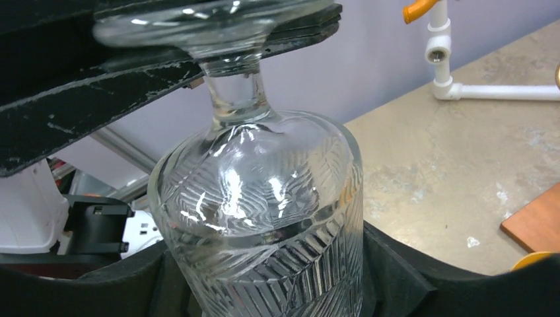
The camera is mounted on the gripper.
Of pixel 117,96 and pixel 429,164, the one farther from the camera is pixel 429,164.
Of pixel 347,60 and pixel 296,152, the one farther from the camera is pixel 347,60.
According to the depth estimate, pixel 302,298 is 3.2 inches from the camera.
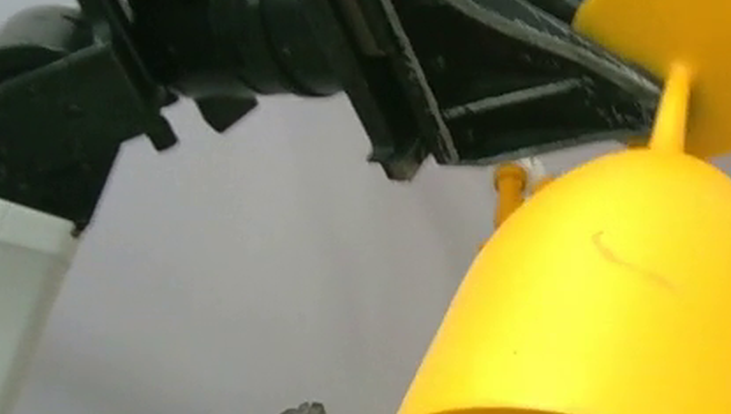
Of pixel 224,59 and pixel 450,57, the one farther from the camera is pixel 224,59.
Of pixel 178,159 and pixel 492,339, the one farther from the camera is pixel 178,159.
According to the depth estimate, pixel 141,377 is 29.3 inches from the camera.
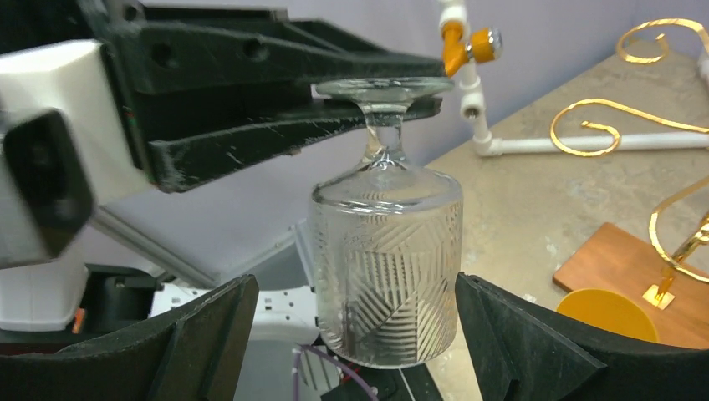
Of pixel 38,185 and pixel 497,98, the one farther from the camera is pixel 497,98.
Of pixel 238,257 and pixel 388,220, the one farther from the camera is pixel 238,257.
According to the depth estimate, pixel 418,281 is 5.6 inches from the camera.
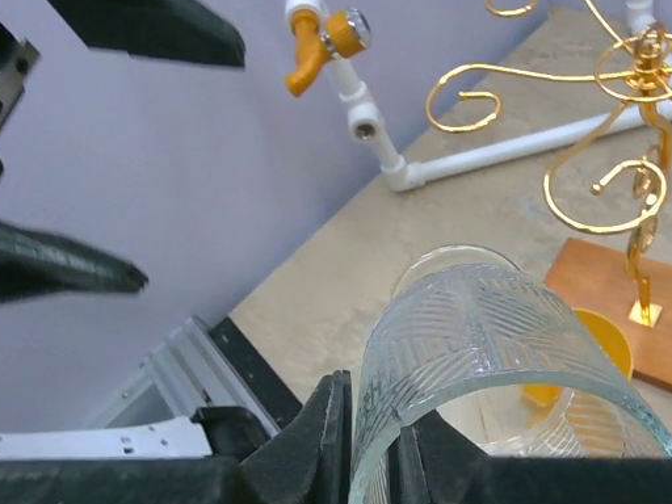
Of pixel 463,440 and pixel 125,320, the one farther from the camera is pixel 125,320.
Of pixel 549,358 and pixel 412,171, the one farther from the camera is pixel 412,171.
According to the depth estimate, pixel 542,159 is 28.2 inches from the camera.
